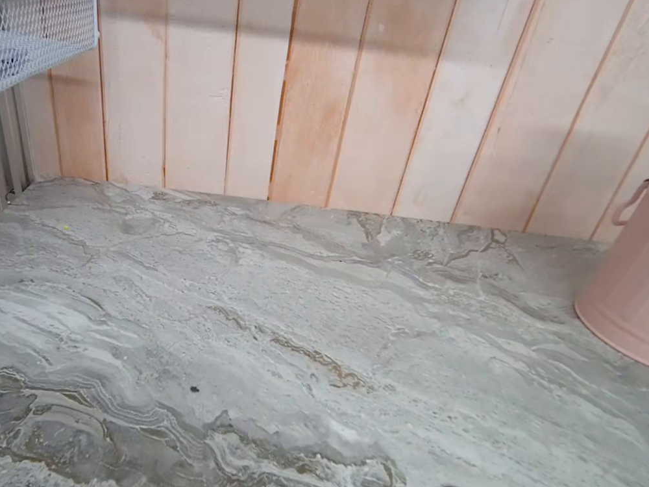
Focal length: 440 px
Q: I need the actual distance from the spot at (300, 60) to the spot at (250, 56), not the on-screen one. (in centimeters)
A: 4.7 cm
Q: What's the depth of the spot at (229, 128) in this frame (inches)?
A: 17.4 in
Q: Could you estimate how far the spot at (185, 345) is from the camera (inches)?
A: 10.7 in
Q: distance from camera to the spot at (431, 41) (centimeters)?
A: 43.5 cm
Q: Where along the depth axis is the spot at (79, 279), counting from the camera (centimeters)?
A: 29.7 cm
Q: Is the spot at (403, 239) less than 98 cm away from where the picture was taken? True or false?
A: true
